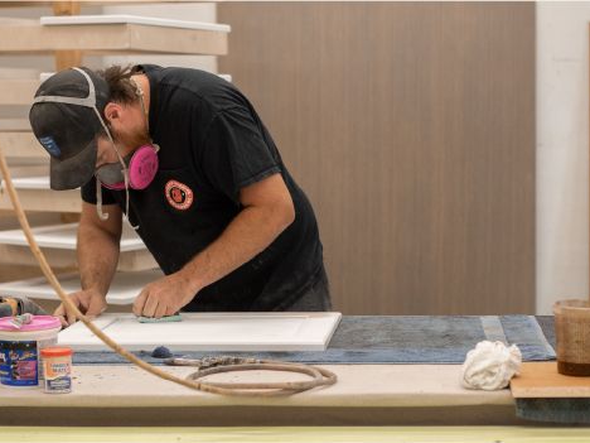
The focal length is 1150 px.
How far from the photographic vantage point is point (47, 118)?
2454 mm

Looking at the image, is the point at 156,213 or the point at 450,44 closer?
the point at 156,213

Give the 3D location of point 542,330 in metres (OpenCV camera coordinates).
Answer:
(0.54, 0.24, 2.50)

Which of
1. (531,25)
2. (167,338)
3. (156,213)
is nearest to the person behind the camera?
(167,338)

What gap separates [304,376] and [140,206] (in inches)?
38.1

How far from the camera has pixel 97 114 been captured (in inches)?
99.4

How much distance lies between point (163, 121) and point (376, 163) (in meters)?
2.27

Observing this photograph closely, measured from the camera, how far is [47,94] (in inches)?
97.0

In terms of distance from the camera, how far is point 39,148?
4.15 meters

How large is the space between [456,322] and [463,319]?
4cm

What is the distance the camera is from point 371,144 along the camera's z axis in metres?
4.93

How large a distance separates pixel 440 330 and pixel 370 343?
215 mm

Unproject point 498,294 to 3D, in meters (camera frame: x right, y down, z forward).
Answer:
(0.89, 0.32, 4.99)

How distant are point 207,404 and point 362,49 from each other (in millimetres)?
3111

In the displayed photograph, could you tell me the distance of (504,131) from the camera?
4.87 m

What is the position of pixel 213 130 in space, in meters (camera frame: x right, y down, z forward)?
(-0.19, -0.21, 2.70)

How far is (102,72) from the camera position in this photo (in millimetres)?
2719

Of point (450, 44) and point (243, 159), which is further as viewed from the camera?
point (450, 44)

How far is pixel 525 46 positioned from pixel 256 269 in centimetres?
230

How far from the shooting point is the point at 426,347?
236 cm

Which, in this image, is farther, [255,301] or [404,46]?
[404,46]

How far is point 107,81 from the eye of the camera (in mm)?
2711

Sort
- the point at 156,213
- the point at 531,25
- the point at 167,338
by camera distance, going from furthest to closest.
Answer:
the point at 531,25 → the point at 156,213 → the point at 167,338
